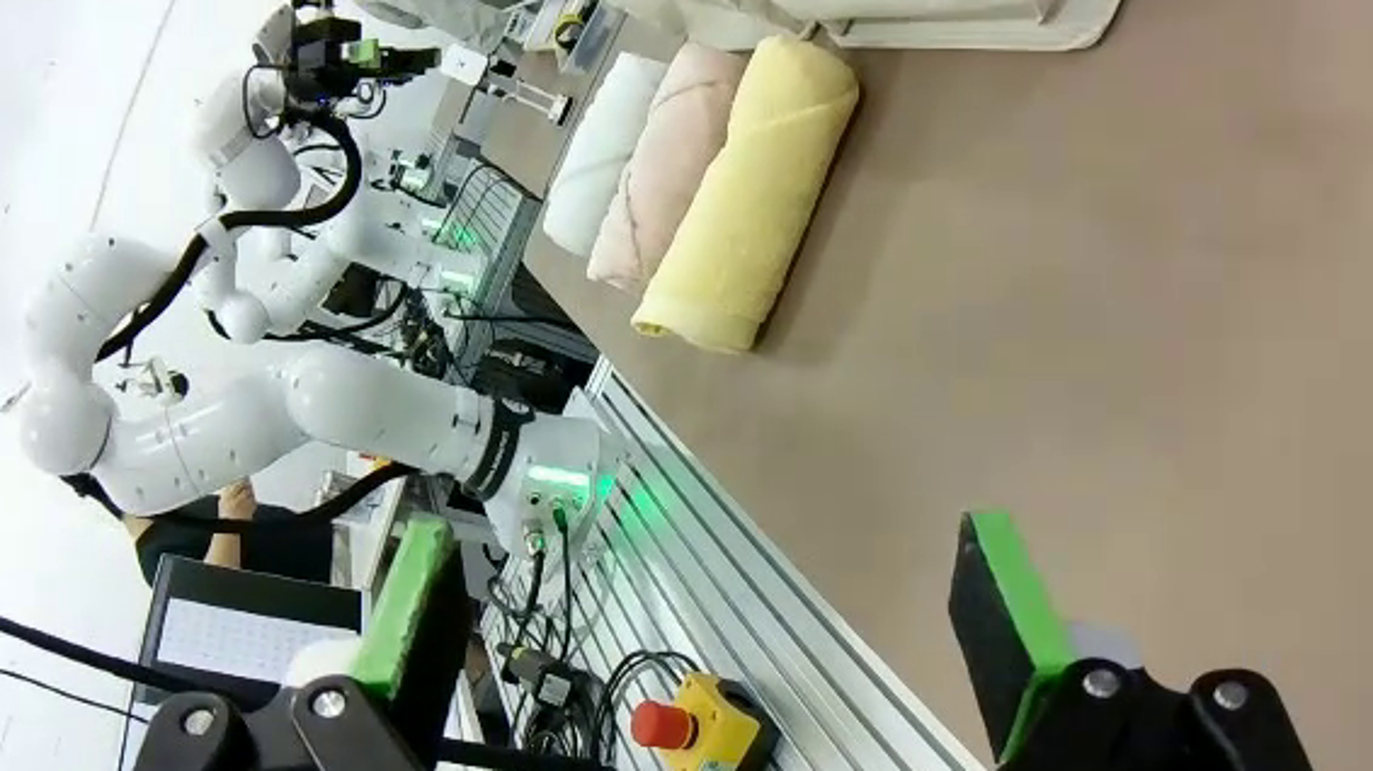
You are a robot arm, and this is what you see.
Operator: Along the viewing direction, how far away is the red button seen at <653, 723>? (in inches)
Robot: about 24.8 inches
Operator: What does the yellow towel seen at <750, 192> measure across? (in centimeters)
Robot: about 7.7 centimeters
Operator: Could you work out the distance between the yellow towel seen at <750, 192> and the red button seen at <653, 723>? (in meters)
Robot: about 0.406 meters
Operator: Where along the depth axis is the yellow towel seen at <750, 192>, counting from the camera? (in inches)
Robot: about 21.9 inches
